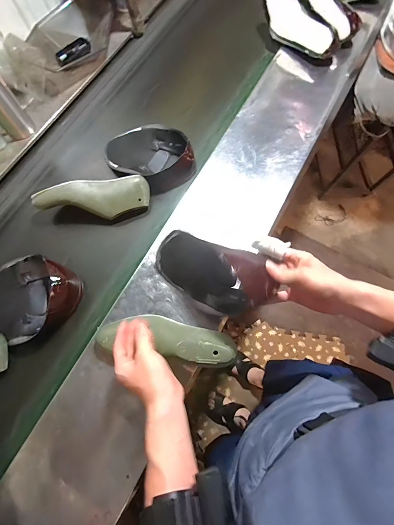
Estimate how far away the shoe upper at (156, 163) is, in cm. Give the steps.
Edges: (106, 159), (195, 159)
Actual span ≈ 25.0 cm
Span in pixels = 195 - 106 = 89 px
Focal length ≈ 270 px
Depth = focal length × actual span / span in pixels = 270 × 25.0 / 89 = 75.8 cm
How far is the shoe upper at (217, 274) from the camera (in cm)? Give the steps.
Edges: (156, 259), (274, 294)
Actual span ≈ 24.5 cm
Span in pixels = √((274 - 156)² + (294 - 259)²) = 123 px
Depth = focal length × actual span / span in pixels = 270 × 24.5 / 123 = 53.8 cm
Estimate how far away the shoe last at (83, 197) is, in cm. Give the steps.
Edges: (32, 205), (150, 194)
Actual span ≈ 29.9 cm
Span in pixels = √((150 - 32)² + (205 - 194)²) = 119 px
Depth = focal length × actual span / span in pixels = 270 × 29.9 / 119 = 67.8 cm
